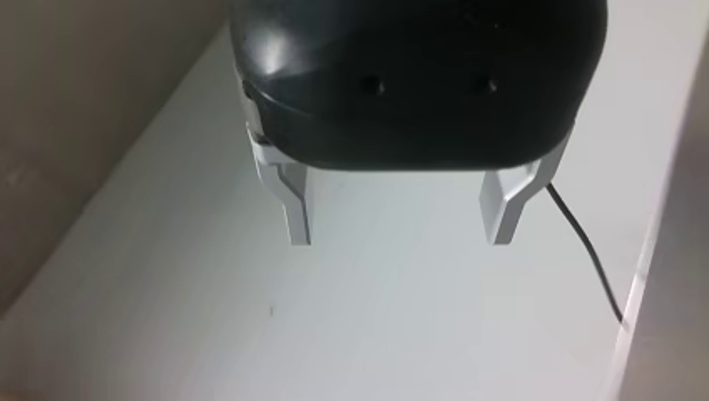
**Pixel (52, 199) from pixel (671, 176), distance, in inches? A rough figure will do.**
About 82 inches apart.

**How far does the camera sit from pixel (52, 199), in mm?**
Roughly 1909 millimeters.

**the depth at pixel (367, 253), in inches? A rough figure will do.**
About 50 inches.

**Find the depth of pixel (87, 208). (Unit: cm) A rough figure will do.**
It's 203 centimeters away.

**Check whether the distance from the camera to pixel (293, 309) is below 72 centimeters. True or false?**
false

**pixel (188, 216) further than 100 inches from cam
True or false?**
false

